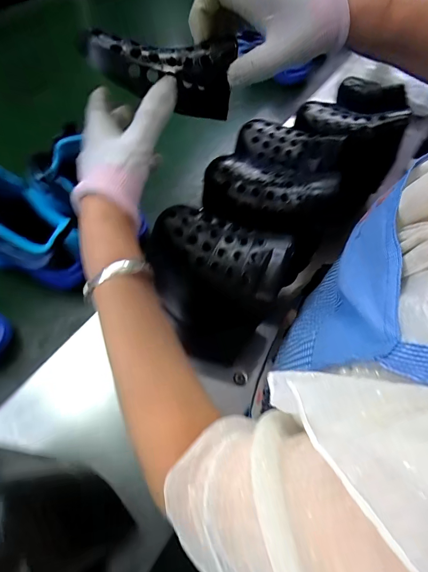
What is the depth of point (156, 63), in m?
0.265
